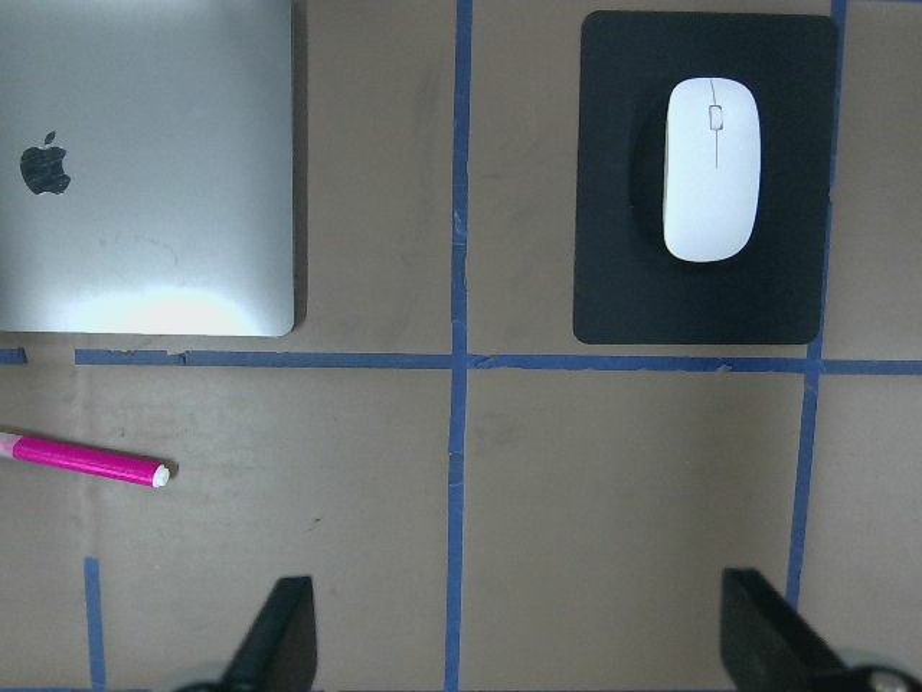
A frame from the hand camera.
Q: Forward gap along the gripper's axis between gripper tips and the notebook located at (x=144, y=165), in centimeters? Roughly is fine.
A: 27 cm
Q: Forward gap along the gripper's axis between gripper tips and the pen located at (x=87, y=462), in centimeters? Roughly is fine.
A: 27 cm
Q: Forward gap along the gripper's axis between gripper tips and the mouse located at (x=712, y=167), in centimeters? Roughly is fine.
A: 26 cm
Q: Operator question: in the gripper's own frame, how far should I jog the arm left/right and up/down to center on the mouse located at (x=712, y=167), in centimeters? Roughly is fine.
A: Right by 14 cm / up by 14 cm
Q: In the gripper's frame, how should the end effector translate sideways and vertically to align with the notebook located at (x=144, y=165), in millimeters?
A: Left by 210 mm / up by 141 mm
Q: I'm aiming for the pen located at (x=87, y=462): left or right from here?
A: Left
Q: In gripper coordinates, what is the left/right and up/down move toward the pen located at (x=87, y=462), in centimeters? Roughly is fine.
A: Left by 26 cm / down by 5 cm
